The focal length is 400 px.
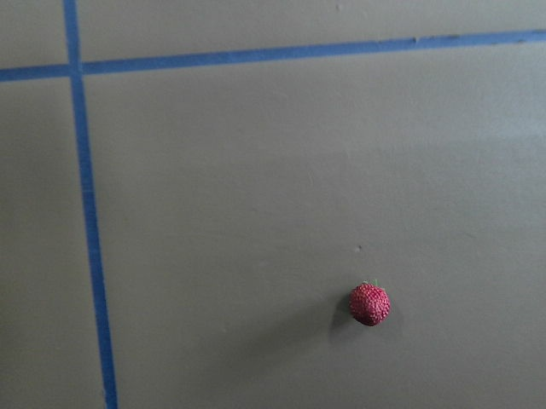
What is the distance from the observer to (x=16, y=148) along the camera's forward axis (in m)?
0.300

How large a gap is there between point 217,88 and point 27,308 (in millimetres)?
224

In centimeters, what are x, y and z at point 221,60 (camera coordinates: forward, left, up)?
(30.7, 4.0, 11.4)

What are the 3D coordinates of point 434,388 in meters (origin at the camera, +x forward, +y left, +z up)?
(0.323, -0.131, -0.148)

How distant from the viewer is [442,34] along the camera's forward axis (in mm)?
315

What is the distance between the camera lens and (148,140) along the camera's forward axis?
12.02 inches

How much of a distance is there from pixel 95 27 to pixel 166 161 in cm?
11.4

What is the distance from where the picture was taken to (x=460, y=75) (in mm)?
317

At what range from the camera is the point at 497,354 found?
0.325 metres

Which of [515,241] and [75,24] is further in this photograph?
[515,241]

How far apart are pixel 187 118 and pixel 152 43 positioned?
0.063m

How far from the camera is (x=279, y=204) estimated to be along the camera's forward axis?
1.024 ft

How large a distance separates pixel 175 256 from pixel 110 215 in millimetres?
59

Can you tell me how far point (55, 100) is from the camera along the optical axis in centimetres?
30.1

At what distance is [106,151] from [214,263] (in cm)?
12.0

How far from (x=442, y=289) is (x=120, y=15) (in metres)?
0.331

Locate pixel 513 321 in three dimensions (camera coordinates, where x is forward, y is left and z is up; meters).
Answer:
(0.325, -0.197, -0.095)

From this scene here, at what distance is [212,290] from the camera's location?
311mm

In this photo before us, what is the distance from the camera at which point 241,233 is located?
31.1 cm
